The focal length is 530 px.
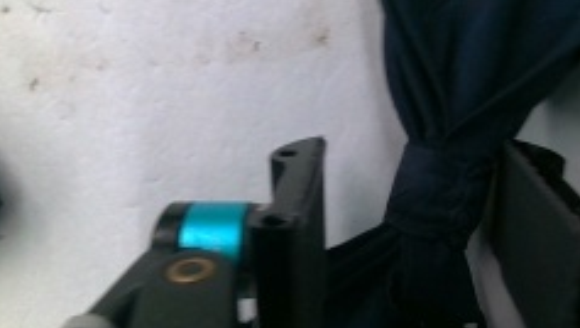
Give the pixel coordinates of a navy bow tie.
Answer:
(478,69)

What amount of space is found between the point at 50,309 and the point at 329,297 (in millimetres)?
75

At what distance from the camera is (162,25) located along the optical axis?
127 mm

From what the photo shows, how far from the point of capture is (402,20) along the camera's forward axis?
9.1 cm

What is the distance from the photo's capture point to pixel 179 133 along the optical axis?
0.125 metres

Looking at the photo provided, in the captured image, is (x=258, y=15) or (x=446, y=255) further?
(x=258, y=15)

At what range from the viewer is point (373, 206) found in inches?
4.38

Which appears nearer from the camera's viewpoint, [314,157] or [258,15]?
[314,157]

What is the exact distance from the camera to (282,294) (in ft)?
0.239

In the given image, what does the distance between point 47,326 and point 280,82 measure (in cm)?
7.9

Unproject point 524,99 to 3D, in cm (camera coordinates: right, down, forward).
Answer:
(4.0, -1.1, 8.7)

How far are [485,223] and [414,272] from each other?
1.8cm

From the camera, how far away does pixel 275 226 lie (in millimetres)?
71

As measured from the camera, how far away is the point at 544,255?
0.074m

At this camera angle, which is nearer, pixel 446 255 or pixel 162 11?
pixel 446 255

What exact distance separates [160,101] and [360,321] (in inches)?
2.74

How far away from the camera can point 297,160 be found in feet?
0.284

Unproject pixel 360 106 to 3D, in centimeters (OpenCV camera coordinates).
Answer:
(1.6, -1.3, 11.5)
